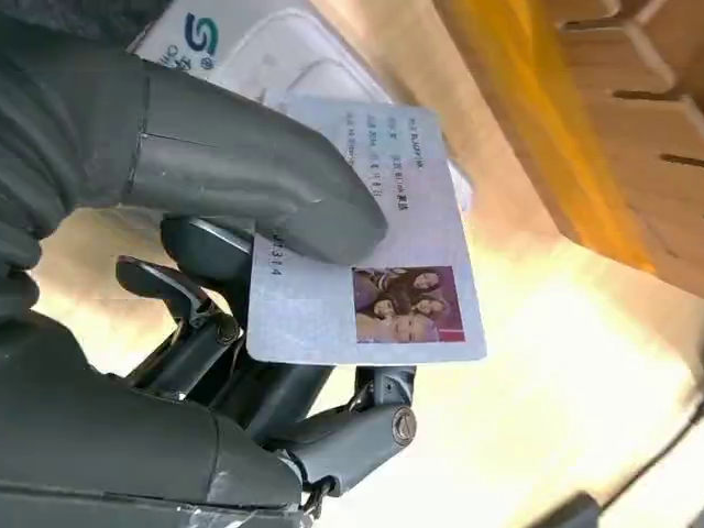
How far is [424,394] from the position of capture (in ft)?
0.924

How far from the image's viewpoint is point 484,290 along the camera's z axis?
27.6cm

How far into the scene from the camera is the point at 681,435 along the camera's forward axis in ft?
1.391

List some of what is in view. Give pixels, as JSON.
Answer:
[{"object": "card", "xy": [416, 229]}]

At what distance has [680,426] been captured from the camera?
0.437 meters
